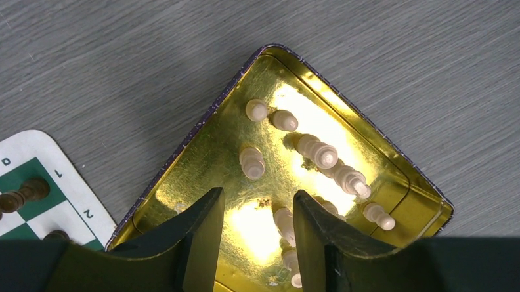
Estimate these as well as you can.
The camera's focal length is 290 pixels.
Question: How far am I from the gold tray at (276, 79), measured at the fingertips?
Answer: 98 mm.

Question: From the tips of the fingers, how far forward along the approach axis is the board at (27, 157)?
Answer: 50 mm.

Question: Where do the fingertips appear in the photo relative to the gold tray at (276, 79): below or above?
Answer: Below.

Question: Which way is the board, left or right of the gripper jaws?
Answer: Left.

